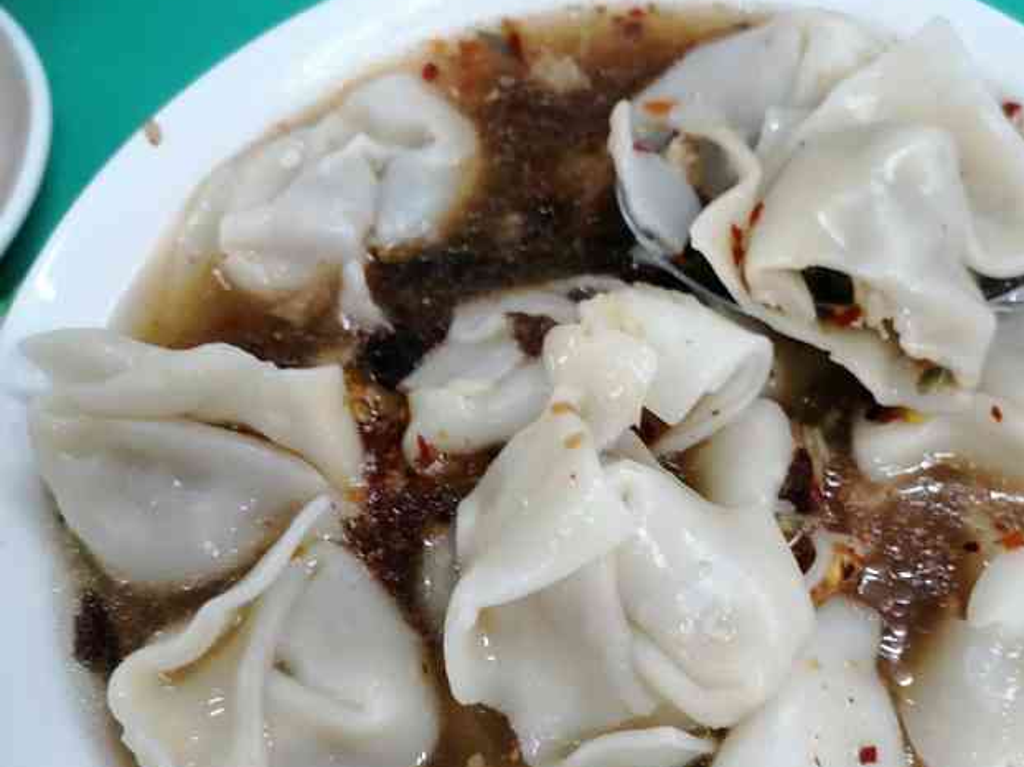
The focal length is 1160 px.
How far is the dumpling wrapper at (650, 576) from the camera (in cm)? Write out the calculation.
Opposite edges: (447, 606), (812, 606)
Physical size: about 5.8 cm
Size in pixels = 812 - 447 = 365 px
Distance from the camera = focal length * physical size / size in pixels = 1160 * 5.8 / 365 = 18.4 cm
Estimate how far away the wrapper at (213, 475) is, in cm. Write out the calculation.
Opposite edges: (35, 454), (363, 454)
Physical size: about 5.8 cm
Size in pixels = 363 - 35 = 328 px
Distance from the camera = focal length * physical size / size in pixels = 1160 * 5.8 / 328 = 20.5 cm
